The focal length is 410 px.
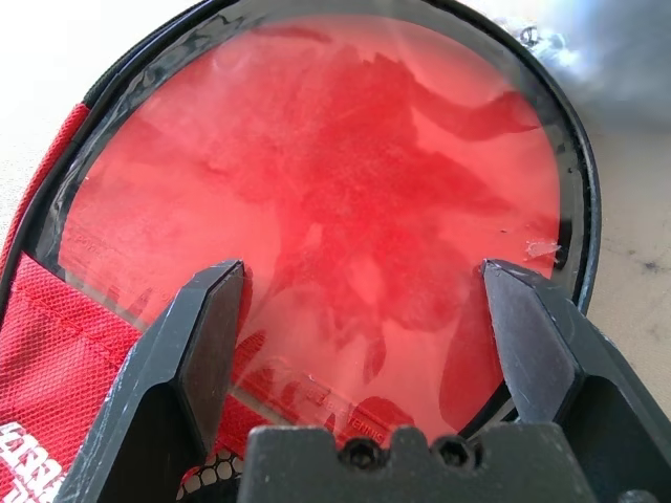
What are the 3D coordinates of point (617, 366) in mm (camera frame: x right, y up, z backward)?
(53, -21, -75)

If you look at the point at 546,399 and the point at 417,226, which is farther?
the point at 417,226

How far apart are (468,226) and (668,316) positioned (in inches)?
2.80

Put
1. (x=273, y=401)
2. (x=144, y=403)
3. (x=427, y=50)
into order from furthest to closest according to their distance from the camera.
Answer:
(x=427, y=50) > (x=273, y=401) > (x=144, y=403)

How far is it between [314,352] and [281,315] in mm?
14

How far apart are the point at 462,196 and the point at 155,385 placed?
4.26 inches

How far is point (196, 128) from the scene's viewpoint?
5.77 inches

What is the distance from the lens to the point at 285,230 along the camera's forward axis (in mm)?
134

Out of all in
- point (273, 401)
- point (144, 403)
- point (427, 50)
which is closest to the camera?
point (144, 403)

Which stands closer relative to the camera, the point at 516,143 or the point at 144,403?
the point at 144,403

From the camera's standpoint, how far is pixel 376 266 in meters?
0.130

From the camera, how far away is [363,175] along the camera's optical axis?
14.1 cm

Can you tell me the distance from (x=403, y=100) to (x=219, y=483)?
0.135 meters

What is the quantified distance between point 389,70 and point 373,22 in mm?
23

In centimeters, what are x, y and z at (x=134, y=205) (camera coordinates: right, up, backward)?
(-6.4, 1.5, -13.5)

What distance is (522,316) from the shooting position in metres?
0.100

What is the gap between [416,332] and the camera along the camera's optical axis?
0.402 feet

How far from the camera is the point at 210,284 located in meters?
0.100

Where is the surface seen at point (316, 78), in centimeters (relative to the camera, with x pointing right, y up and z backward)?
(-0.5, 6.5, -15.5)

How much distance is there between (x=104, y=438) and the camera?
0.064m

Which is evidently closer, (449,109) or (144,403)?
(144,403)

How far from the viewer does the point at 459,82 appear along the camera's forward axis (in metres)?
0.154

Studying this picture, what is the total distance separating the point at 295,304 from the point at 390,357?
32 mm
